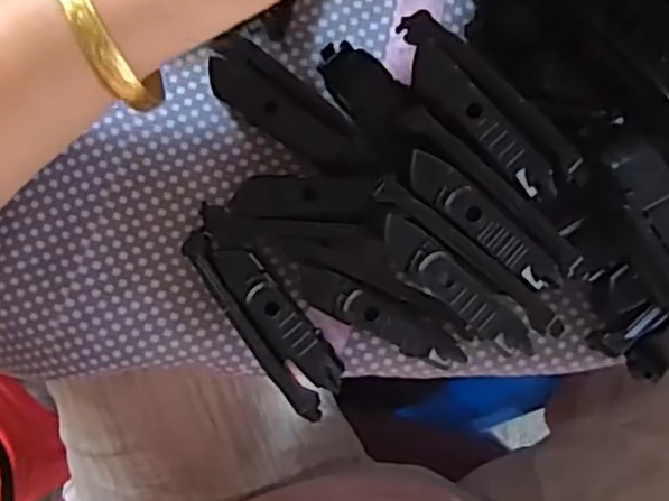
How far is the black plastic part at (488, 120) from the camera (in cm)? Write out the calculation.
Endpoints: (397, 28), (564, 189)
Actual size: about 7.8 cm
Size in the image = sqrt((564 - 397)^2 + (189 - 28)^2) = 232 px
Focal length: about 750 px
Depth = focal length * actual size / size in the image = 750 * 7.8 / 232 = 25.2 cm
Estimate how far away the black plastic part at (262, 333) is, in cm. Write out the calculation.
Endpoints: (185, 242), (321, 414)
Actual size: about 8.1 cm
Size in the image = sqrt((321 - 185)^2 + (414 - 242)^2) = 219 px
Depth = focal length * actual size / size in the image = 750 * 8.1 / 219 = 27.7 cm
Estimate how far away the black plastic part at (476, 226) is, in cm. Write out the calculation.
Endpoints: (411, 159), (560, 282)
Actual size: about 6.5 cm
Size in the image = sqrt((560 - 411)^2 + (282 - 159)^2) = 193 px
Depth = focal length * actual size / size in the image = 750 * 6.5 / 193 = 25.3 cm
